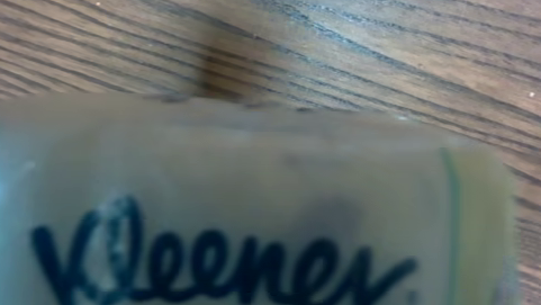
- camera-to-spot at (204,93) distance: 0.137 meters
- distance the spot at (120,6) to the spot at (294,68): 0.067 meters
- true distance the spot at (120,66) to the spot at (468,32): 0.130 meters
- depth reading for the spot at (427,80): 0.140 meters
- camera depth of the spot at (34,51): 0.130 meters
